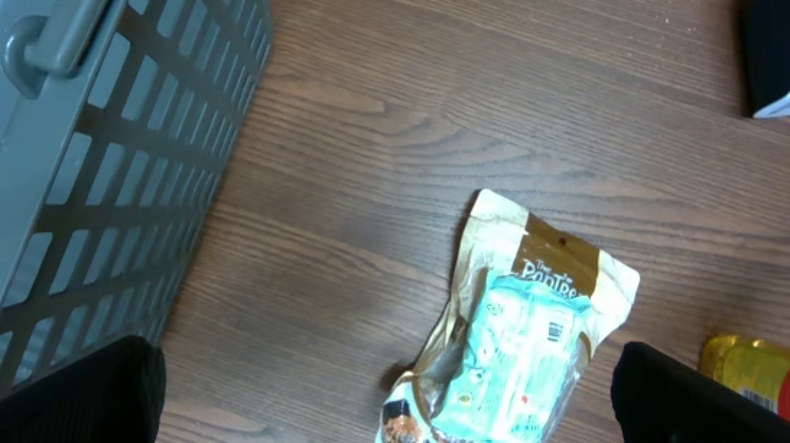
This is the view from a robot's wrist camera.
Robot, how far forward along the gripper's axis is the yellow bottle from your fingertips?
17.8 cm

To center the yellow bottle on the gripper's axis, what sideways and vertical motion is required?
right: 28.6 cm and down: 19.1 cm

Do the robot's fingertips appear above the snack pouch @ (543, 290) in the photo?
no

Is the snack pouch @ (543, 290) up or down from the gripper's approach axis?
down

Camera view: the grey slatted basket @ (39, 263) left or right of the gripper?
left

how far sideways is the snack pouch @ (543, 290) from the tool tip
right: 12.2 cm

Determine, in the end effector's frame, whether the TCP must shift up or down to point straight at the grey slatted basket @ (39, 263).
down

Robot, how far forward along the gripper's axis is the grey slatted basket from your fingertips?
7.1 cm

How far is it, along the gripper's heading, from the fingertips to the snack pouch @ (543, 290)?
21.3 cm

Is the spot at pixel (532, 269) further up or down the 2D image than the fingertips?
up

